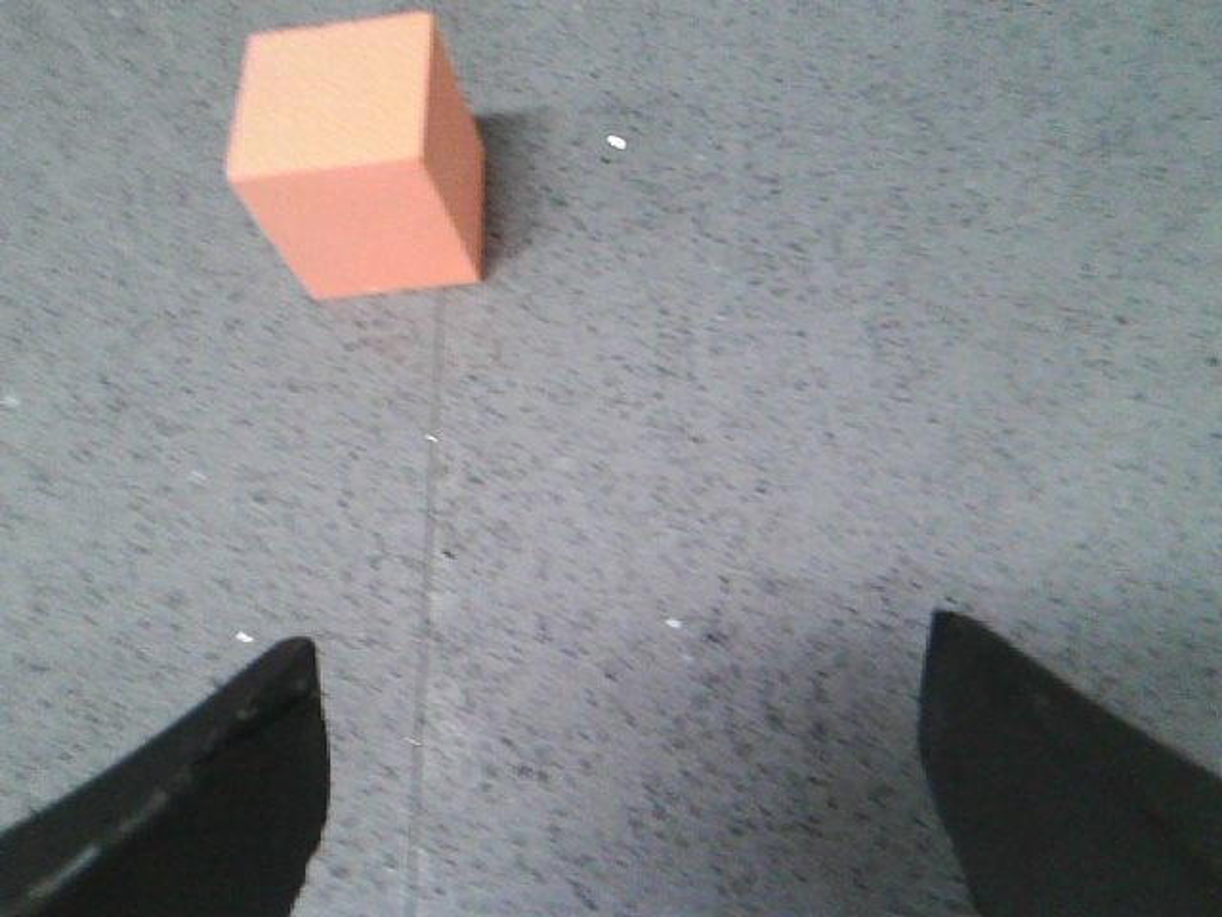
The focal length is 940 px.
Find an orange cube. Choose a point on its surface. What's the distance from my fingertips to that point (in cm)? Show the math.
Where the fingertips would meet: pixel (629, 694), depth ≈ 11.7 cm
Orange cube: pixel (354, 163), depth ≈ 27.5 cm
Ahead = object depth − fingertip depth = 27.5 − 11.7 = 15.8 cm
Right of the fingertips ≈ -7.6 cm
Down from the fingertips ≈ -11.1 cm
Straight-line distance = √(ahead² + right² + down²) = √(15.8² + (-7.6)² + (-11.1)²) = 20.8 cm
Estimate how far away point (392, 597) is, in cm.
28.0
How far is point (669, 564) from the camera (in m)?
0.273
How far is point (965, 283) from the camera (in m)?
0.300
